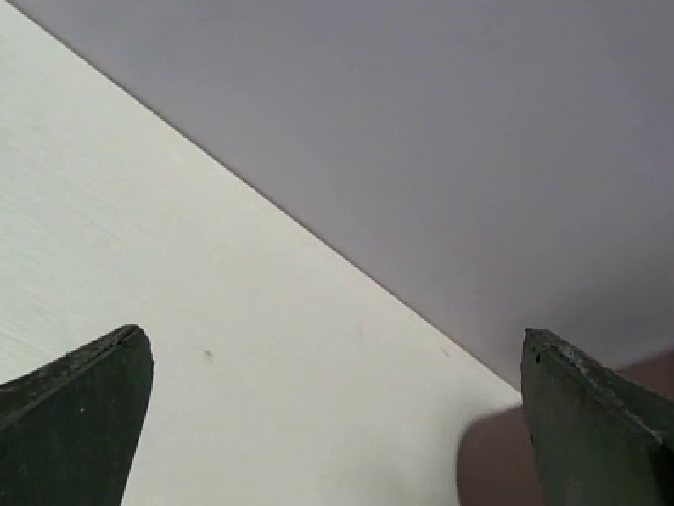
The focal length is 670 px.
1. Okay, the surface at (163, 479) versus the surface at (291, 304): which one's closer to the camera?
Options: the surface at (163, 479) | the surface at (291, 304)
the surface at (163, 479)
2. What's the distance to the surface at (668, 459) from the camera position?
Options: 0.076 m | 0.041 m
0.076 m
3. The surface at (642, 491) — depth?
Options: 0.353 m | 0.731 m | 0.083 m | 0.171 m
0.083 m
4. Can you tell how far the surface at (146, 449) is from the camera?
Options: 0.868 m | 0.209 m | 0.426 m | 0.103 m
0.426 m
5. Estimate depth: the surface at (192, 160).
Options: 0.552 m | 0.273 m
0.552 m
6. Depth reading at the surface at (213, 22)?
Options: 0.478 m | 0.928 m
0.478 m
